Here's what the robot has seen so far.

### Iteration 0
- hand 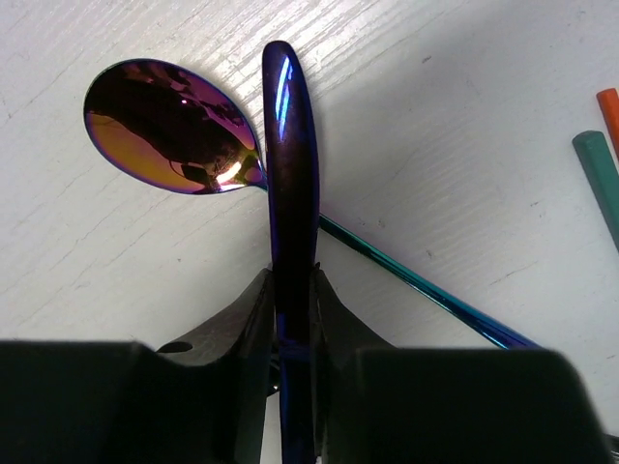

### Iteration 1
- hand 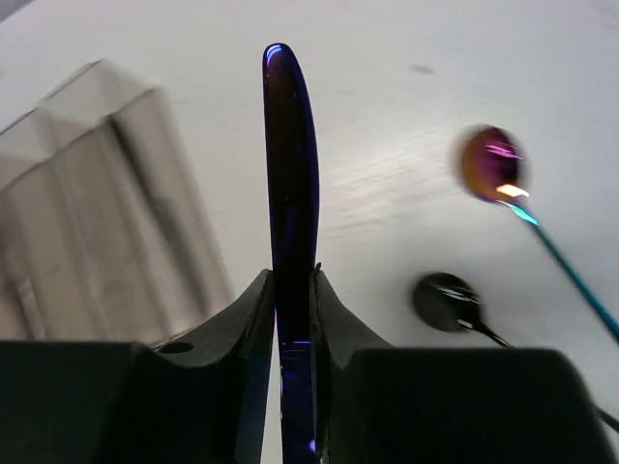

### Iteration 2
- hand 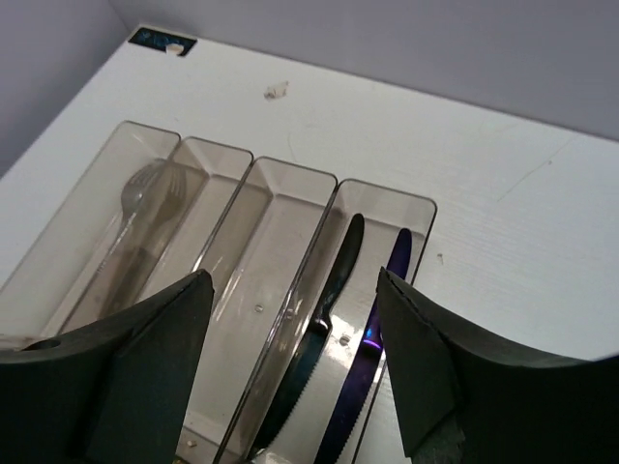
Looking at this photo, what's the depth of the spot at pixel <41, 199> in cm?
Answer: approximately 43.4 centimetres
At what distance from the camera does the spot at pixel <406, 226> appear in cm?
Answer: approximately 33.5 centimetres
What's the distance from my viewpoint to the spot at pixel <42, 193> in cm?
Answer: approximately 43.8 centimetres
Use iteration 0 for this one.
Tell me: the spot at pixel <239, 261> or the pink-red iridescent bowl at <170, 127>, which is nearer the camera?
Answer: the pink-red iridescent bowl at <170, 127>
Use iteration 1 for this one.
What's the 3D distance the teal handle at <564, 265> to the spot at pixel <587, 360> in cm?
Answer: approximately 6.2 centimetres
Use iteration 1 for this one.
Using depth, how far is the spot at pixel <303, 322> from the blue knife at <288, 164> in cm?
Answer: approximately 5.5 centimetres
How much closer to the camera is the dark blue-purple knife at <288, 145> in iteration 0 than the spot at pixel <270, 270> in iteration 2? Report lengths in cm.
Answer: 22.1 centimetres
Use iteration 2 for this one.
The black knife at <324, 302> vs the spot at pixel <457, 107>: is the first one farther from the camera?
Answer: nope
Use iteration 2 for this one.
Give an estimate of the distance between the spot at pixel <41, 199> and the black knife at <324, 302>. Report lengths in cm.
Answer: approximately 35.6 centimetres
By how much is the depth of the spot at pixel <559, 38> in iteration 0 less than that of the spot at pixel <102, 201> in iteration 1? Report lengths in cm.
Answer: 25.4 centimetres
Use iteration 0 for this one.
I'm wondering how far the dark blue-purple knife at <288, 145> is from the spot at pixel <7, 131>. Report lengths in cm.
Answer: approximately 10.5 centimetres
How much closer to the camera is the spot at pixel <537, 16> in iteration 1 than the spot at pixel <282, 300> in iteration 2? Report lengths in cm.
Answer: 8.9 centimetres
